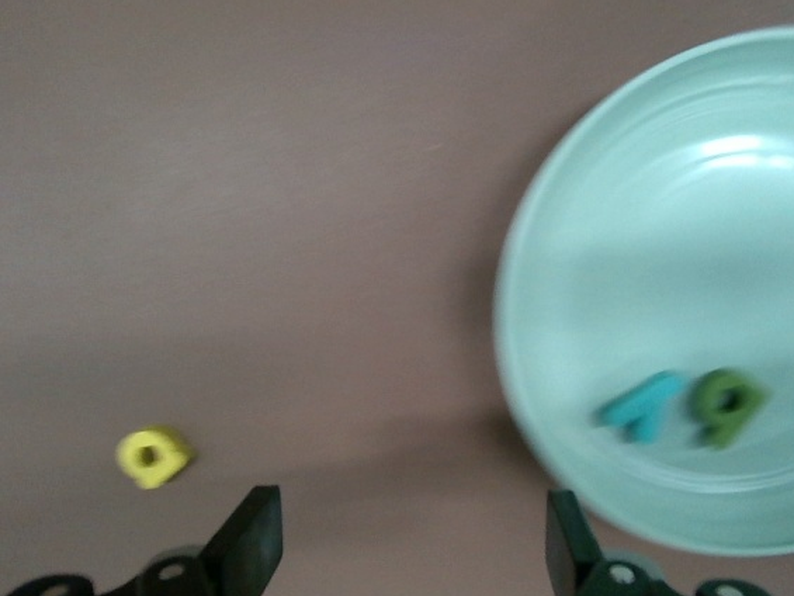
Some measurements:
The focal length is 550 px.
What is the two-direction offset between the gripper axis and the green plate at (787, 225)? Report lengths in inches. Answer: Right: 5.7in; up: 3.4in.
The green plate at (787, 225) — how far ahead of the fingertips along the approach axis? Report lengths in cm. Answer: ~5.9cm.
